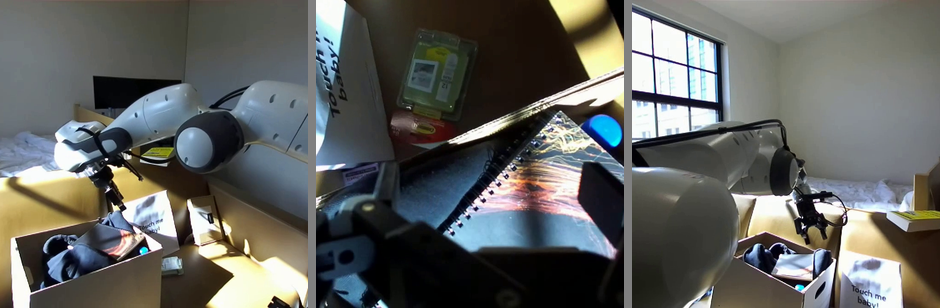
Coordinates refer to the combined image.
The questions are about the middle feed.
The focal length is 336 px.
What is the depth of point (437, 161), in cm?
27.0
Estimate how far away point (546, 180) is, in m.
0.266
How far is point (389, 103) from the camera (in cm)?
52.8
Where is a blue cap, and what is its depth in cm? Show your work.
Pixel: (606, 131)
Opposite edges: (591, 117), (620, 142)
Span in pixels = sqrt((620 - 591)**2 + (142 - 117)**2) = 38 px
Physical span ~ 3.2 cm
Depth = focal length * physical span / span in pixels = 336 * 3.2 / 38 = 28.3 cm
